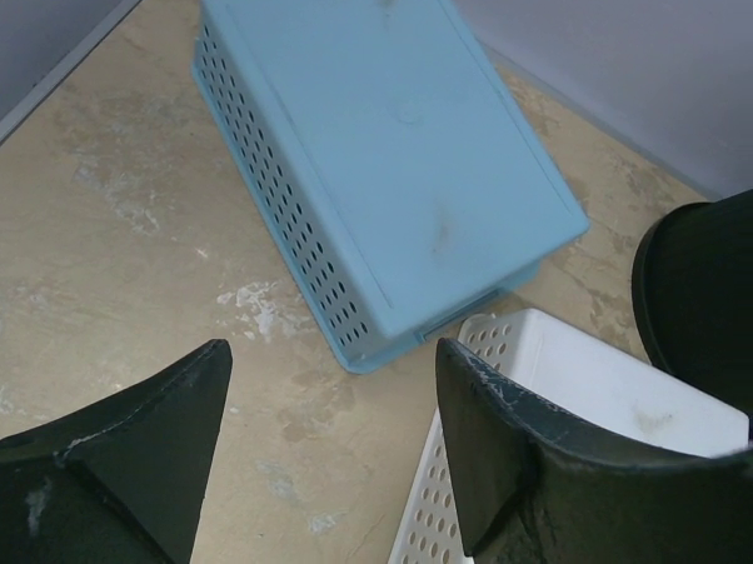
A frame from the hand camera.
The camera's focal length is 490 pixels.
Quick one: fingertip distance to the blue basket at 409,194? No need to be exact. My estimate: 19 cm.
